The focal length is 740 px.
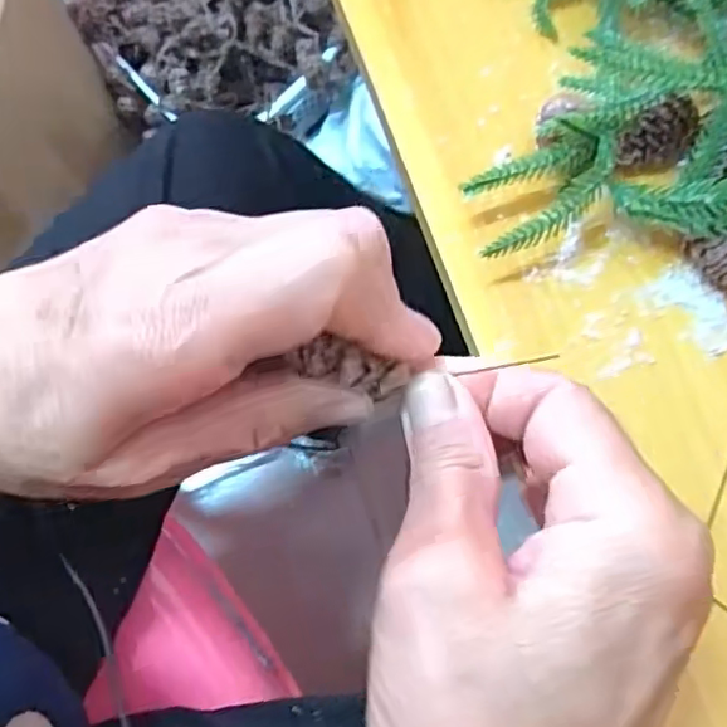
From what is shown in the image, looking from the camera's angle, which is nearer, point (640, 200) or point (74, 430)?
point (74, 430)

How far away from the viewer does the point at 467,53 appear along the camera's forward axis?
1.083ft

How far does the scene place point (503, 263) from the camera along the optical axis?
11.75 inches

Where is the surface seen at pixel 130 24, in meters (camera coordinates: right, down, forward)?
(-0.245, -0.356, 0.779)

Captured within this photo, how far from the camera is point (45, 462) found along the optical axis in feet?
0.551

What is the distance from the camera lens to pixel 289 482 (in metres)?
0.781

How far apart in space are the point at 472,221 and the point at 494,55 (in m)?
0.084

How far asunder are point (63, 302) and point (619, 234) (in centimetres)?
22.0

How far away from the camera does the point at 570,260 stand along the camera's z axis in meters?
0.297

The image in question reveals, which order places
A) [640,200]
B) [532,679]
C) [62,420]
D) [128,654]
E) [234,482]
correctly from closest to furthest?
[532,679] < [62,420] < [640,200] < [128,654] < [234,482]

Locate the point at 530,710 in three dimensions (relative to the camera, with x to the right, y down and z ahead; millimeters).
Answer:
(29, 60, 128)

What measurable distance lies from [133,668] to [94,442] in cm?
31.9

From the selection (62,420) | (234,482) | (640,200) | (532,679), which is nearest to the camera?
(532,679)

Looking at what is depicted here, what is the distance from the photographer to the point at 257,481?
0.784 meters

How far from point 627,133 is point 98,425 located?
235 millimetres

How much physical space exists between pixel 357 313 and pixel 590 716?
9.1cm

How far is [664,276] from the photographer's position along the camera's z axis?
0.293 meters

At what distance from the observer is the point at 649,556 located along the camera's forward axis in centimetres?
13.9

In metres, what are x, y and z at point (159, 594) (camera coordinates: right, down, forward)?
(-0.127, 0.144, 0.462)

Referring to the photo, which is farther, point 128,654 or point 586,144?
point 128,654

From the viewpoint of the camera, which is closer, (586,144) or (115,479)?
(115,479)

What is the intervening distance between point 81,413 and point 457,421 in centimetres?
8.4

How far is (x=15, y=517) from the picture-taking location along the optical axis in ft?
1.189
